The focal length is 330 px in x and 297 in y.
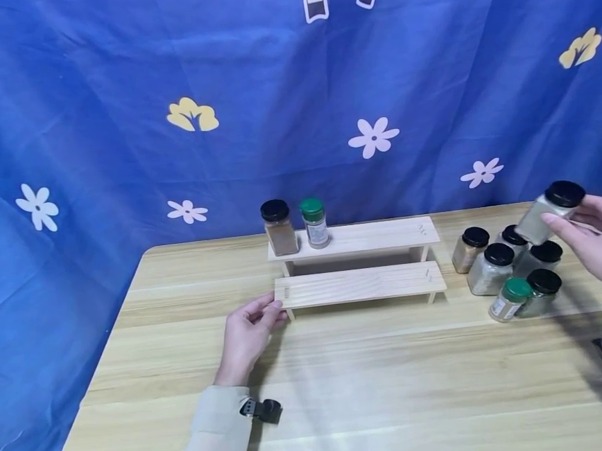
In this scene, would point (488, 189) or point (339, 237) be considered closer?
point (339, 237)

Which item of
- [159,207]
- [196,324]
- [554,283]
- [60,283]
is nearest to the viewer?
[554,283]

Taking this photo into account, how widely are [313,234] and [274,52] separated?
0.289 metres

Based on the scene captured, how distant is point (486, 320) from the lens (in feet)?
1.771

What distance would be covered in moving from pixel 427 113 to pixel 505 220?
359 mm

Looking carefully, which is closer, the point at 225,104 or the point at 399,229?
the point at 225,104

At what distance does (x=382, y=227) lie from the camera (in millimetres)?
583

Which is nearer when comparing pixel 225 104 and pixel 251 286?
pixel 225 104

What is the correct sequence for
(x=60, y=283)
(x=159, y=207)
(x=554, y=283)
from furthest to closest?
1. (x=159, y=207)
2. (x=60, y=283)
3. (x=554, y=283)

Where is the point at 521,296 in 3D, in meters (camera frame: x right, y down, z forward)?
(0.338, 0.121, 0.475)

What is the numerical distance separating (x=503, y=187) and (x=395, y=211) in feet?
0.805

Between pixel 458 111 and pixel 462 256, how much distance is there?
28.5 centimetres

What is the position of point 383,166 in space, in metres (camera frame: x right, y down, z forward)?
(0.159, -0.125, 0.614)

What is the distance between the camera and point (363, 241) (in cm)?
57.0

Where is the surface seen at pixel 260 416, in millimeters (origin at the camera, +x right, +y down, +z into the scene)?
(-55, 296, 462)

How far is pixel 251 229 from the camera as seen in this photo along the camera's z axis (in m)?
0.725

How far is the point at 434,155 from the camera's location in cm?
61.7

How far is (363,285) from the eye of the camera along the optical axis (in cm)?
56.7

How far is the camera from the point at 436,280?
557 mm

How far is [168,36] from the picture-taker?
40.5 cm

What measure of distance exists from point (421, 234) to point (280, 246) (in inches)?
9.72

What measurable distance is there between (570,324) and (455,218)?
0.996 feet

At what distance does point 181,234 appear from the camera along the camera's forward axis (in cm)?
75.6
